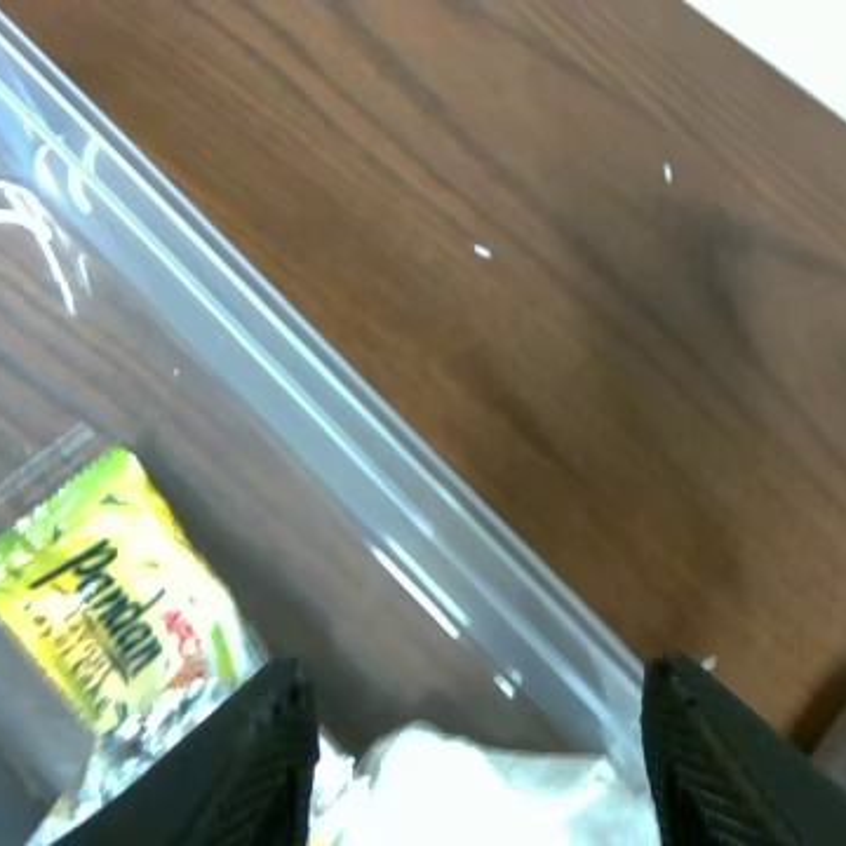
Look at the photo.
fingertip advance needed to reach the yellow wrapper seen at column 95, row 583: 10.5cm
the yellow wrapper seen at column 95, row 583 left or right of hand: Left
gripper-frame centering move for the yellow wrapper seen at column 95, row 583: 11.0cm left and 6.5cm down
